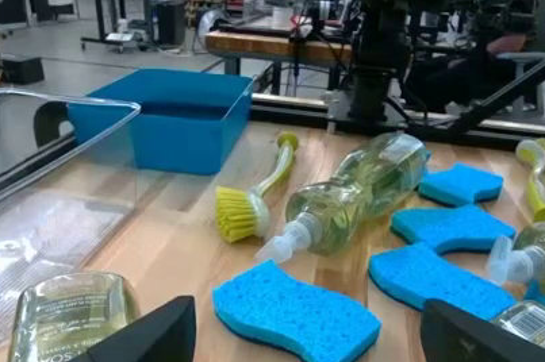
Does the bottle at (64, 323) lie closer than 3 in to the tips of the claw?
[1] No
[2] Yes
1
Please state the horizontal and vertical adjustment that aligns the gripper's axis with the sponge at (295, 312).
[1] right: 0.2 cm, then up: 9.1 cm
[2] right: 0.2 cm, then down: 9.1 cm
2
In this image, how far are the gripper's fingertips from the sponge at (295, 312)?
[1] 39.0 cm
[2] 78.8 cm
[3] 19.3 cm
3
